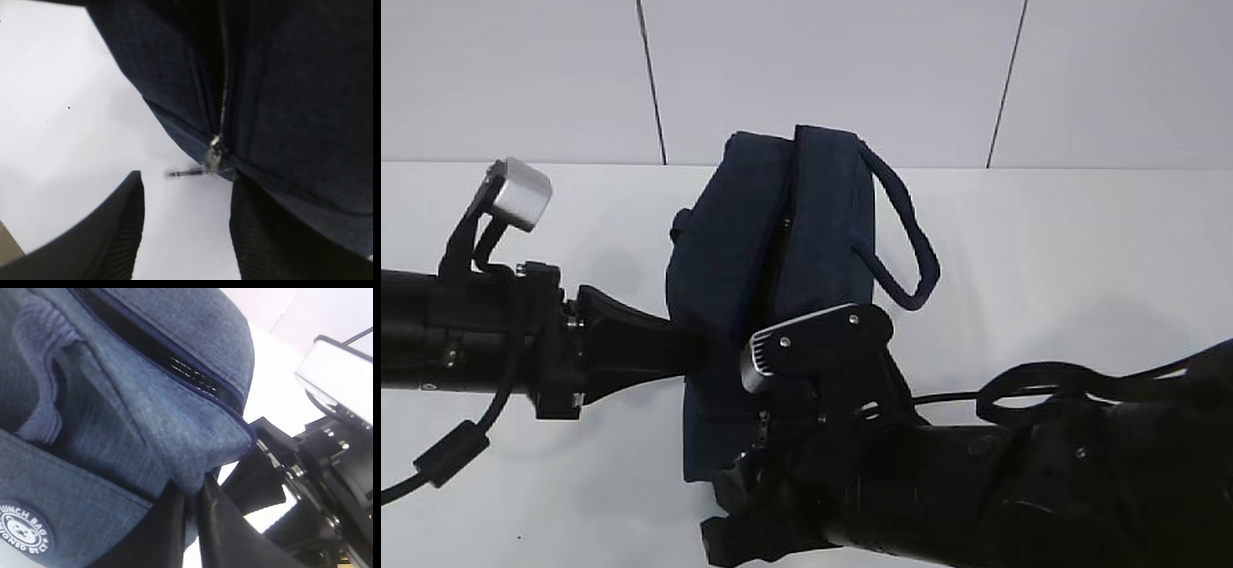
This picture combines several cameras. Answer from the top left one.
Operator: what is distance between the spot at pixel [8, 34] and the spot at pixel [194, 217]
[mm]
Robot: About 319 millimetres apart.
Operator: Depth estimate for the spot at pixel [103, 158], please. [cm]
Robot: Roughly 24.1 centimetres.
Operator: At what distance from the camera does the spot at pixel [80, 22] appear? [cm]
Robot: Roughly 31.4 centimetres.
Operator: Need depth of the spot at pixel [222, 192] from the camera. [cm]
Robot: Approximately 20.0 centimetres.
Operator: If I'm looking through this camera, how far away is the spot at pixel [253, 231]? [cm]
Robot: It's 8.7 centimetres away.
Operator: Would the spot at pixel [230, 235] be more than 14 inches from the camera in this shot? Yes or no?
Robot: No.
